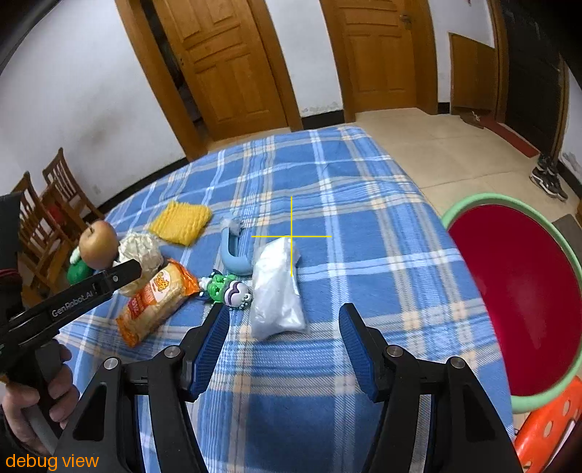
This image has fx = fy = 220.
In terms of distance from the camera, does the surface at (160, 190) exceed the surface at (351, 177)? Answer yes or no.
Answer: Yes.
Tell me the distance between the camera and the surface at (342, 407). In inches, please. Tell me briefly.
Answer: Estimated at 4.2 in.
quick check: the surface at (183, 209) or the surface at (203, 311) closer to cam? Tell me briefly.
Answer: The surface at (203, 311) is closer.
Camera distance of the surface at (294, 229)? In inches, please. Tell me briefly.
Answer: Maybe 8.1 in.
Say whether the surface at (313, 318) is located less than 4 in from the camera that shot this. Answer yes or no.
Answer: No.
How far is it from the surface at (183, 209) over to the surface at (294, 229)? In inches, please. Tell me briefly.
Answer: About 5.7 in apart.
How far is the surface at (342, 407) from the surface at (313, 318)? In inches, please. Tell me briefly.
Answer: They're about 2.5 in apart.
